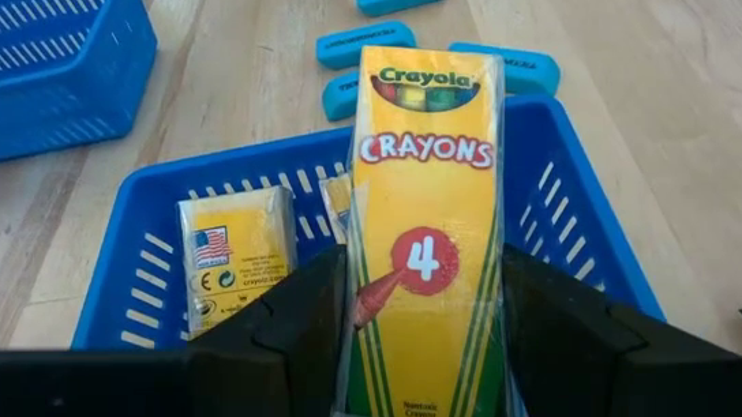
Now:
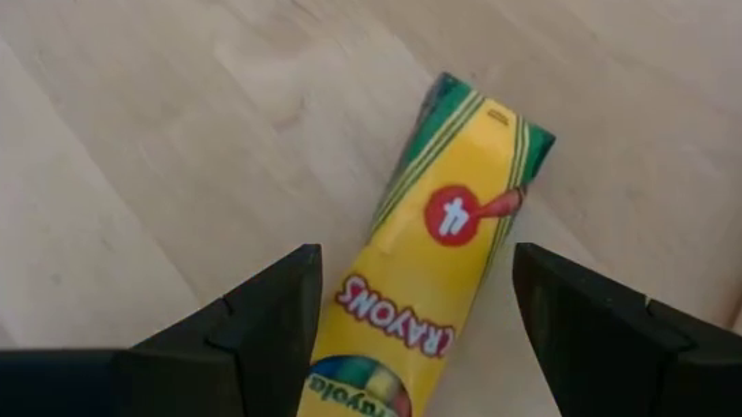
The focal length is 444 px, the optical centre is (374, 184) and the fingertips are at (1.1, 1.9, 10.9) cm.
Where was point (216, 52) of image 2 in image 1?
[732, 114]
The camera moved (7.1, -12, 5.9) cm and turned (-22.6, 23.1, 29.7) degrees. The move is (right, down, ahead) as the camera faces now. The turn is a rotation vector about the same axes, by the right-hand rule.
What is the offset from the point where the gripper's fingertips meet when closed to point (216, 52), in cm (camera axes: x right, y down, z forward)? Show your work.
Same point in image 1: (732, 114)
Lens distortion: small
Corrected for the turn = (732, 114) rotated by (22.6, -23.1, -29.7) degrees = (426, -184)
Disparity in y = -184 - 52 = -236 px
Pixels from centre = -184 - 184 = -368 px
Depth = (focal length × move down - pixels from centre × move ahead) / disparity = (444 × (-12) - (-368) × 5.9) / (-236) = (-5328 - (-2171.2)) / (-236) = -3156.8 / (-236) = 13.4 cm
Right of the camera = (x - centre x) × depth / focal length = (216 - 374) × 13.4 / 444 = -4.8 cm
Down from the camera = (y - centre y) × depth / focal length = (52 - 184) × 13.4 / 444 = -4.0 cm
From the fingertips = (right, down, depth) - fingertips = (-4.8, -4.0, 13.4) - (1.1, 1.9, 10.9) = (-5.9, -5.9, 2.5) cm
Between the fingers? no
